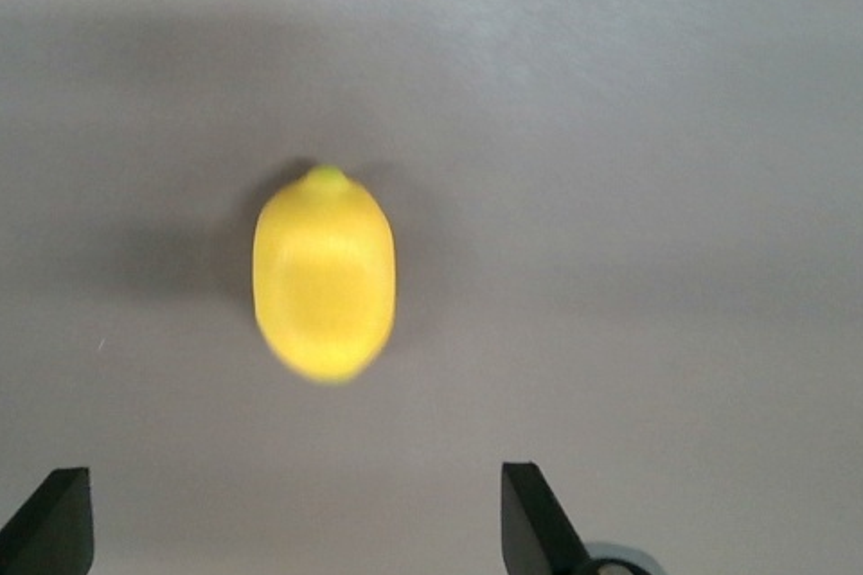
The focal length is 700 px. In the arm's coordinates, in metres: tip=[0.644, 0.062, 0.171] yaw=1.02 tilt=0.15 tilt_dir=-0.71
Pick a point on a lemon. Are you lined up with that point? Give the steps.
Lemon: pixel (326, 279)
Where the gripper would land: (317, 308)
Offset right in the picture ≈ 0.003 m
Offset up in the picture ≈ 0.012 m
Picture right, in the arm's axes = (cos(yaw), sin(yaw)) = (cos(1.02), sin(1.02)) = (0.523, 0.852)
Picture up, in the arm's axes = (-sin(yaw), cos(yaw)) = (-0.852, 0.523)
Move = offset right × picture right + offset up × picture up = 0.003 × (0.523, 0.852) + 0.012 × (-0.852, 0.523) = (-0.009, 0.009) m
Goal = tip + move = (0.644, 0.062) + (-0.009, 0.009) = (0.635, 0.071) m
Distance to move = √((-0.009)² + 0.009²) = 0.013 m
Lined up (within 0.02 m)? 0.013 < 0.02, so yes
